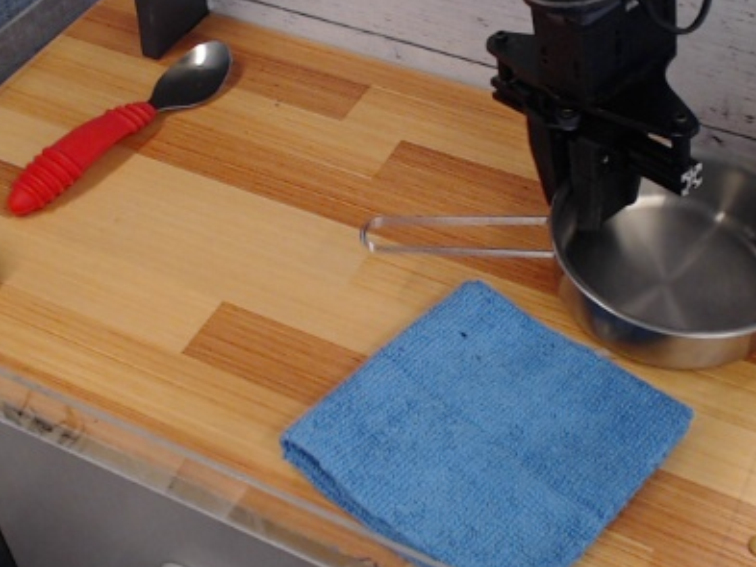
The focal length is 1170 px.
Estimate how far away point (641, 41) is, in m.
0.426
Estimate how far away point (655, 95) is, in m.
0.421
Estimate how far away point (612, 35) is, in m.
0.414
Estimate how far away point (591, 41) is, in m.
0.409
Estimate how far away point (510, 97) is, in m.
0.479
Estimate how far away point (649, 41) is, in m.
0.428
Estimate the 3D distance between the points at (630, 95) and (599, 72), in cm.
1.5
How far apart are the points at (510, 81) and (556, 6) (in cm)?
8.0
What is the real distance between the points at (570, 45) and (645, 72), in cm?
3.6
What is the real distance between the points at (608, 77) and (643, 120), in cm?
2.3
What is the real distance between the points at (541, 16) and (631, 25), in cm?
3.2
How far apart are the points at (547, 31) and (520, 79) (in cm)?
5.5
